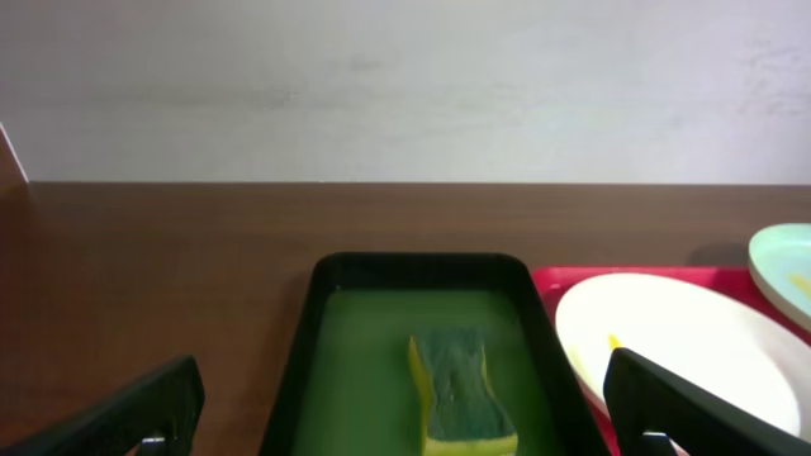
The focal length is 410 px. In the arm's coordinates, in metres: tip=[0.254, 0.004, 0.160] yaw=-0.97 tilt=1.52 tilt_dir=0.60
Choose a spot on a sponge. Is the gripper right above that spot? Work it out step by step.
Sponge: pixel (469, 430)
Going straight down, the gripper lands: below the picture
Gap right in the picture ≈ 0.039 m
Gap up in the picture ≈ 0.086 m
Picture right, in the arm's axes = (cos(yaw), sin(yaw)) = (cos(-0.97), sin(-0.97)) = (0.565, -0.825)
Picture up, in the arm's axes = (-sin(yaw), cos(yaw)) = (0.825, 0.565)
Move = gap right × picture right + gap up × picture up = 0.039 × (0.565, -0.825) + 0.086 × (0.825, 0.565) = (0.093, 0.016) m
Target = tip + move = (0.254, 0.004) + (0.093, 0.016) = (0.347, 0.020) m
Distance to move = √(0.093² + 0.016²) = 0.094 m
Lined up (within 0.02 m)? 0.094 ≥ 0.02, so no
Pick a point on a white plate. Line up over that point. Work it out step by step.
White plate: pixel (677, 322)
Going straight down, the gripper lands: below the picture
Gap right in the picture ≈ 0.239 m
Gap up in the picture ≈ 0.205 m
Picture right, in the arm's axes = (cos(yaw), sin(yaw)) = (cos(-0.97), sin(-0.97)) = (0.565, -0.825)
Picture up, in the arm's axes = (-sin(yaw), cos(yaw)) = (0.825, 0.565)
Move = gap right × picture right + gap up × picture up = 0.239 × (0.565, -0.825) + 0.205 × (0.825, 0.565) = (0.304, -0.081) m
Target = tip + move = (0.254, 0.004) + (0.304, -0.081) = (0.558, -0.077) m
Distance to move = √(0.304² + (-0.081)²) = 0.315 m
Already lined up (within 0.02 m)? 0.315 ≥ 0.02, so no
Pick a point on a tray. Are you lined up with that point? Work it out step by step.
Tray: pixel (382, 295)
Going straight down, the gripper lands: below the picture
Gap right in the picture ≈ -0.021 m
Gap up in the picture ≈ 0.237 m
Picture right, in the arm's axes = (cos(yaw), sin(yaw)) = (cos(-0.97), sin(-0.97)) = (0.565, -0.825)
Picture up, in the arm's axes = (-sin(yaw), cos(yaw)) = (0.825, 0.565)
Move = gap right × picture right + gap up × picture up = -0.021 × (0.565, -0.825) + 0.237 × (0.825, 0.565) = (0.184, 0.151) m
Target = tip + move = (0.254, 0.004) + (0.184, 0.151) = (0.438, 0.155) m
Distance to move = √(0.184² + 0.151²) = 0.238 m
Lined up (within 0.02 m)? 0.238 ≥ 0.02, so no
